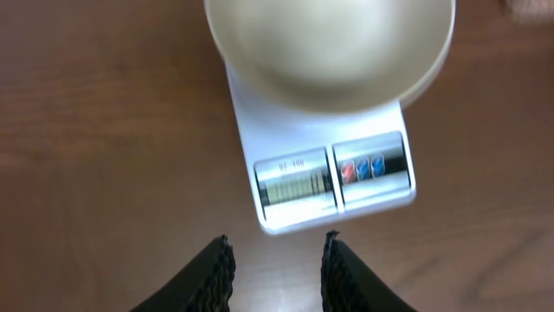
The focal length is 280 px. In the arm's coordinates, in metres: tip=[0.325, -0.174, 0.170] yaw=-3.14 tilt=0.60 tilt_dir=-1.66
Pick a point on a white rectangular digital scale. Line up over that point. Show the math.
White rectangular digital scale: at (330, 165)
Where the gripper would land: (266, 218)
Error right in the image: about 0.057 m
Error up in the image: about 0.048 m
Image right, in the arm's axes = (cos(yaw), sin(yaw)) = (cos(-3.14), sin(-3.14)) = (-1.000, -0.002)
Image up, in the arm's axes = (-sin(yaw), cos(yaw)) = (0.002, -1.000)
Move = error right * image right + error up * image up = 0.057 * (-1.000, -0.002) + 0.048 * (0.002, -1.000) = (-0.057, -0.048) m
Target = tip + move = (0.325, -0.174) + (-0.057, -0.048) = (0.268, -0.222) m
Length of the move = sqrt((-0.057)^2 + (-0.048)^2) = 0.075 m
Lined up before the move (within 0.02 m)? 0.075 >= 0.02, so no
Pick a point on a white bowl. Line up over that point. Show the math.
White bowl: at (335, 56)
Where the gripper would land: (266, 218)
Error right in the image: about 0.057 m
Error up in the image: about 0.141 m
Image right, in the arm's axes = (cos(yaw), sin(yaw)) = (cos(-3.14), sin(-3.14)) = (-1.000, -0.002)
Image up, in the arm's axes = (-sin(yaw), cos(yaw)) = (0.002, -1.000)
Move = error right * image right + error up * image up = 0.057 * (-1.000, -0.002) + 0.141 * (0.002, -1.000) = (-0.057, -0.141) m
Target = tip + move = (0.325, -0.174) + (-0.057, -0.141) = (0.268, -0.315) m
Length of the move = sqrt((-0.057)^2 + (-0.141)^2) = 0.152 m
Lined up before the move (within 0.02 m)? 0.152 >= 0.02, so no
